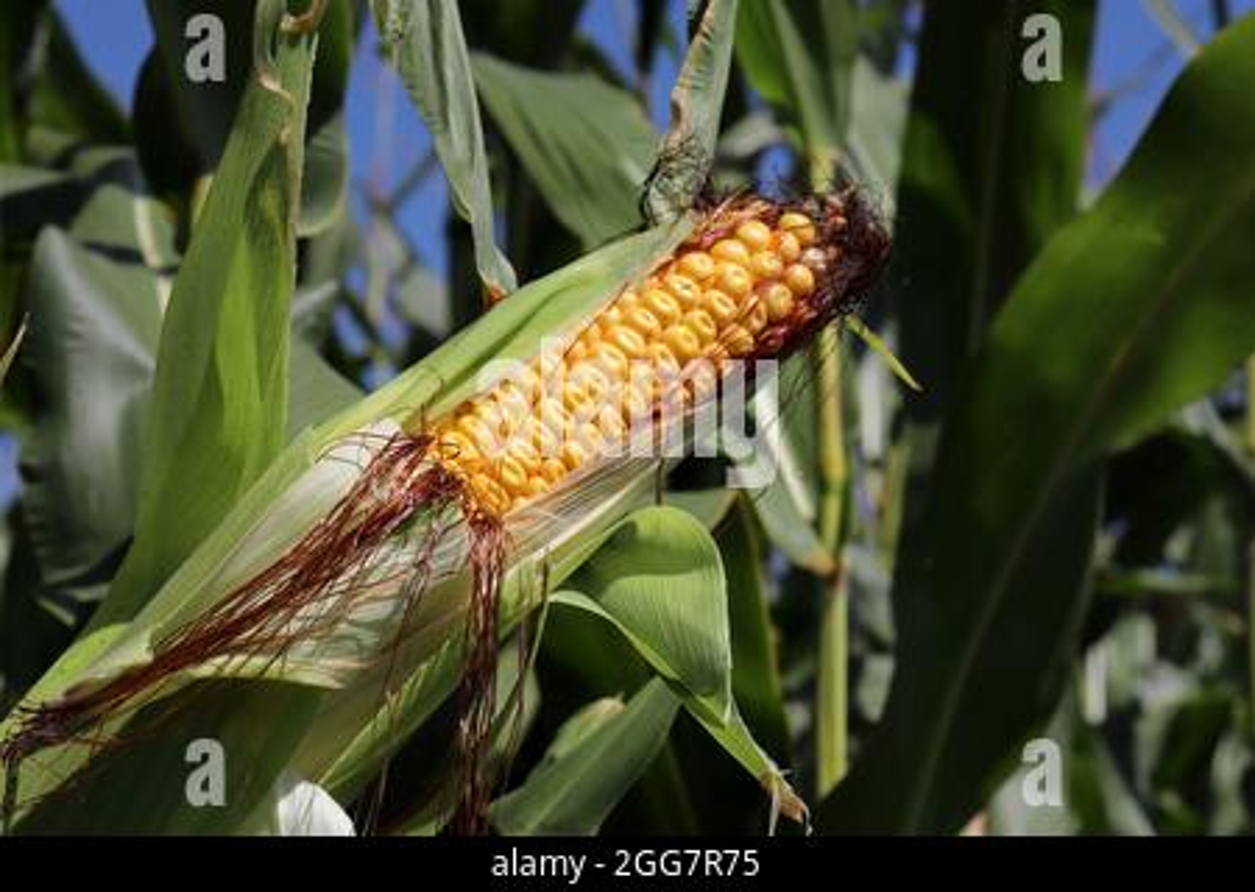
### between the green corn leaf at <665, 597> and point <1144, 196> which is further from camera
Point <1144, 196>

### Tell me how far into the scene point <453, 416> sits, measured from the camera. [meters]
~0.903 meters

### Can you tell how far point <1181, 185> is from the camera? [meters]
~1.204 meters

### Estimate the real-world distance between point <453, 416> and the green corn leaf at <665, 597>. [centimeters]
~8.6 centimeters

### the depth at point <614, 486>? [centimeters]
~91.2 centimeters

